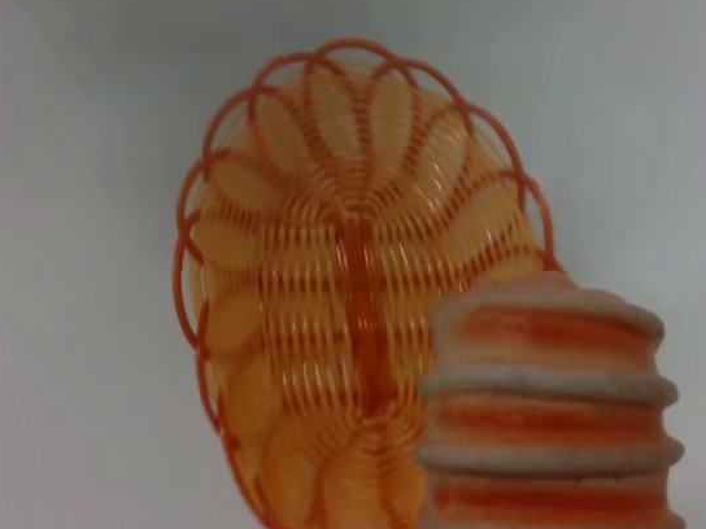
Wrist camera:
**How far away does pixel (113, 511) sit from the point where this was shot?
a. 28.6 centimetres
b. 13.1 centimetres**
a.

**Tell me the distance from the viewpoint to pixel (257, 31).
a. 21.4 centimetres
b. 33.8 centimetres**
b.

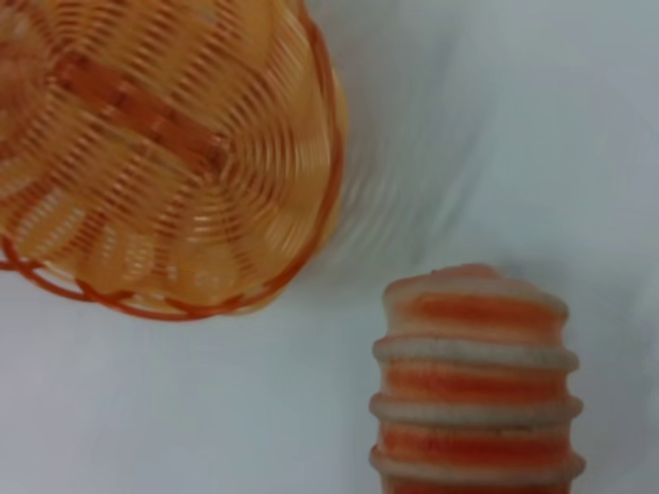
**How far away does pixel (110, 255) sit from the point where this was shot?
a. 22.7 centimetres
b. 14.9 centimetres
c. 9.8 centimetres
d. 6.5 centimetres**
a.

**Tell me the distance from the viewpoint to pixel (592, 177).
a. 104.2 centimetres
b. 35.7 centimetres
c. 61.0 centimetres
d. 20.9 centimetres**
d.

